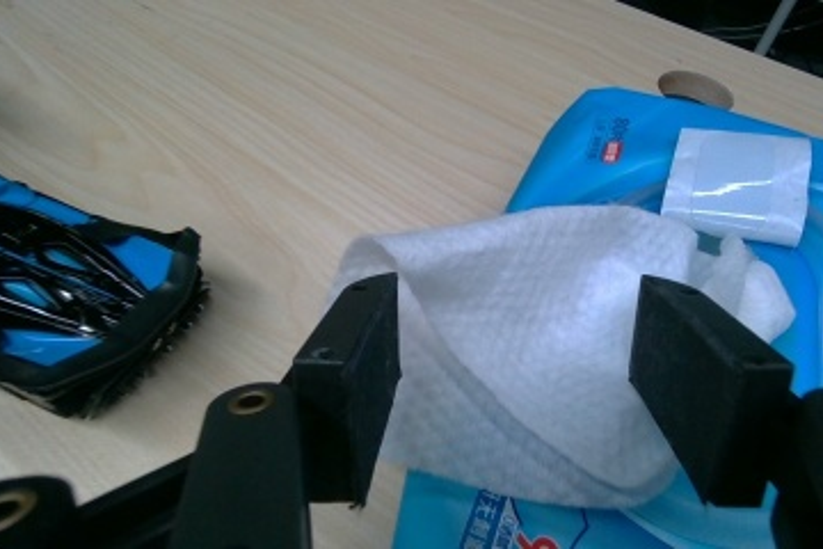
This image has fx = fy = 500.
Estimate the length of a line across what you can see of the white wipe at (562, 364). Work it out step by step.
Actual span ≈ 6.9 cm
Edge pixels: (562, 209), (562, 502)
Span in pixels = 502 - 209 = 293 px
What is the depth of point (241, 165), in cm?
24.6
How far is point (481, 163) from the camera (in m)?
0.261
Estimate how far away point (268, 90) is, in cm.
28.6
